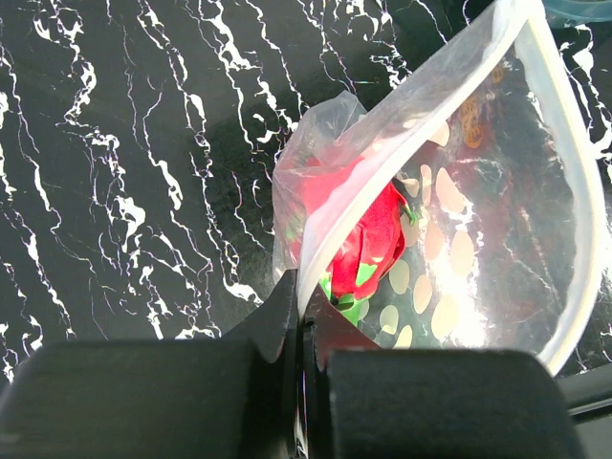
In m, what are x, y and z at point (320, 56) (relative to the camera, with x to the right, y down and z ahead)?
(0.013, -0.165, 0.347)

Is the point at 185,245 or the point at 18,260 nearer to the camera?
the point at 185,245

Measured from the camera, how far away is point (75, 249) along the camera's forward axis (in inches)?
15.55

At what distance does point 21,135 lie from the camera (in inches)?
15.73

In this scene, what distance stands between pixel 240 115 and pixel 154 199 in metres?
0.12

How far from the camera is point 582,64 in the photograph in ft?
1.03

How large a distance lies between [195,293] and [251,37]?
0.26 m

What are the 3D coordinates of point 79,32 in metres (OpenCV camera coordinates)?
(-0.237, -0.209, 0.384)

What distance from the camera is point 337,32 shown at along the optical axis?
344mm

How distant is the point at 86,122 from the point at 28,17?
0.13 metres

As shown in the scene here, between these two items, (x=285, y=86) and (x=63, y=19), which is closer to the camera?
(x=285, y=86)

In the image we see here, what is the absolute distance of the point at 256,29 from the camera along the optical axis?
356 millimetres

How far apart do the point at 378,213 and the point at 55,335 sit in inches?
14.79

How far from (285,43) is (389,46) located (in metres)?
0.10

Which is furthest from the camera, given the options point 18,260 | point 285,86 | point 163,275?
point 18,260

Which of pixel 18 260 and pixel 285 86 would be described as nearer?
pixel 285 86

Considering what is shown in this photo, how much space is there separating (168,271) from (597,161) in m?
0.41

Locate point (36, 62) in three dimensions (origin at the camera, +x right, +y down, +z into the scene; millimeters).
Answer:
(-289, -182, 393)

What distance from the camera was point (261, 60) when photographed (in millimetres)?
356

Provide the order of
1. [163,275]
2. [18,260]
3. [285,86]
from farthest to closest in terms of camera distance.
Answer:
[18,260]
[163,275]
[285,86]

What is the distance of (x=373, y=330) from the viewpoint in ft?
1.10

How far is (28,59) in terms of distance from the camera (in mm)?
395

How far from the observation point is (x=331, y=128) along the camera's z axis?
1.102ft
